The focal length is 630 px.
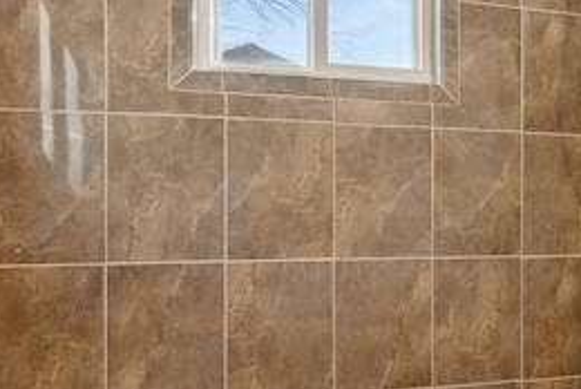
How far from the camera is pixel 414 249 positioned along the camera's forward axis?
67.4 inches

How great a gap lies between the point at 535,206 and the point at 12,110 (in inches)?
53.3

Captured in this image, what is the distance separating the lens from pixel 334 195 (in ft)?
5.60

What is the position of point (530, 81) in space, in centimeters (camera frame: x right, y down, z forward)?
(71, -33, 174)

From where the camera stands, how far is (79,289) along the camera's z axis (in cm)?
168

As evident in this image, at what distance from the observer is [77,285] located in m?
1.68

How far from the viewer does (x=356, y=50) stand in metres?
1.81

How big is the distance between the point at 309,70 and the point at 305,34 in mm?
111

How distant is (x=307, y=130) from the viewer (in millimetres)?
1710

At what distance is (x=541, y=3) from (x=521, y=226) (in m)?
0.67

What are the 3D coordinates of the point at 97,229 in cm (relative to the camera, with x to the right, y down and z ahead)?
(-44, 9, 168)

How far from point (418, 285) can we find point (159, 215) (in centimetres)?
69

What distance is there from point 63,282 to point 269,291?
0.48 metres

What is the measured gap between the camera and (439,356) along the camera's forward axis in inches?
67.0

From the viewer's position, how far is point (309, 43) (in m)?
1.80

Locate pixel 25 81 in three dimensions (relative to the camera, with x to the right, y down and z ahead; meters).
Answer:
(-0.59, -0.26, 1.69)

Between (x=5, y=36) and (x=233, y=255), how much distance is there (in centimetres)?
72

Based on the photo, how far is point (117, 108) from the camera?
169 cm
